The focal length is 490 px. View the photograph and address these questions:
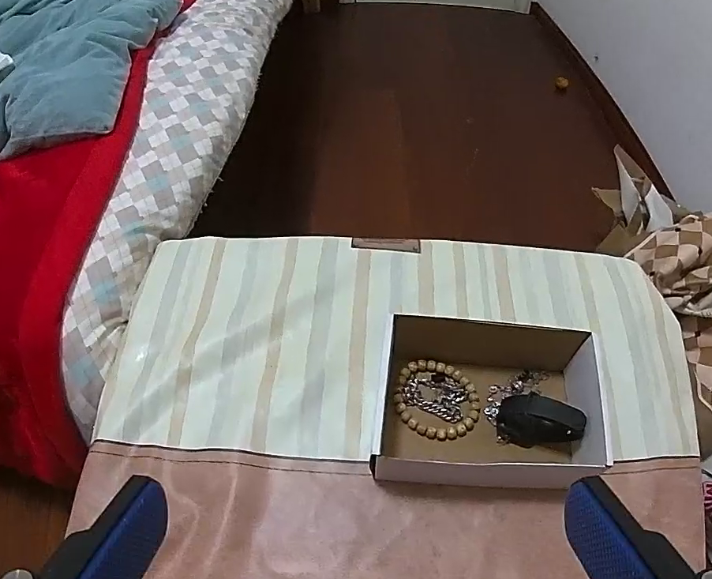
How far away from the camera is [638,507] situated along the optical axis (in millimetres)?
339

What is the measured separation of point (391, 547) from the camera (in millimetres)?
335

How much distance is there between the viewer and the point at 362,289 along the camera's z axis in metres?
0.479

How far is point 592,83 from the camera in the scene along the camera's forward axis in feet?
5.024

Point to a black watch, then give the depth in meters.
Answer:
[541, 422], 0.347 meters

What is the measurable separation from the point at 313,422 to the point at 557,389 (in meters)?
0.223

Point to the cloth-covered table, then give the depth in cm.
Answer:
(281, 576), 32.0 cm

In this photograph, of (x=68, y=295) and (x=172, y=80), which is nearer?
(x=68, y=295)

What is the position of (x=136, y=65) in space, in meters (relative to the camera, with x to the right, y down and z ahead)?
(-0.362, -0.382, 0.688)

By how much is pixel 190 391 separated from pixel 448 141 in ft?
3.759

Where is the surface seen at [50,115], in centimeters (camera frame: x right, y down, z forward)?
(-43.9, -26.2, 56.7)

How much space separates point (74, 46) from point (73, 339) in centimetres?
50.6

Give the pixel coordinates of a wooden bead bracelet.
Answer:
(405, 410)

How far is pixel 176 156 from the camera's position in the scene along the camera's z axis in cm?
61.0

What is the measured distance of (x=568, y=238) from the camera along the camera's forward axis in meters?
1.130

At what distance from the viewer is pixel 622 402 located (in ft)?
1.313

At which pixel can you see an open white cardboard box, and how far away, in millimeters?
(486, 471), 320 millimeters

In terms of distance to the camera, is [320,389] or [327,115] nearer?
[320,389]

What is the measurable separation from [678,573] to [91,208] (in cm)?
59.5

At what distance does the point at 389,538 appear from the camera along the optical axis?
339mm

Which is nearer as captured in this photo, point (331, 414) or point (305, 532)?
point (305, 532)
